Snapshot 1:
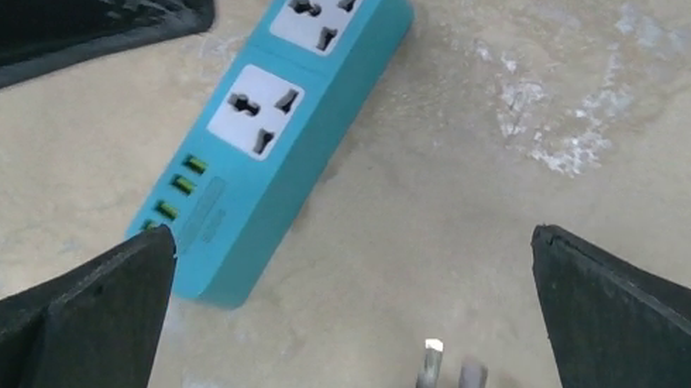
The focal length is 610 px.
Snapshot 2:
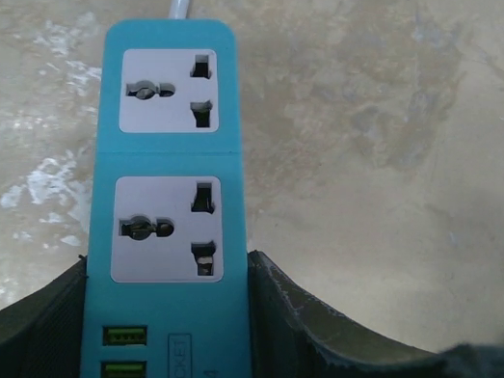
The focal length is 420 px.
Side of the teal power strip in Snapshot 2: left.
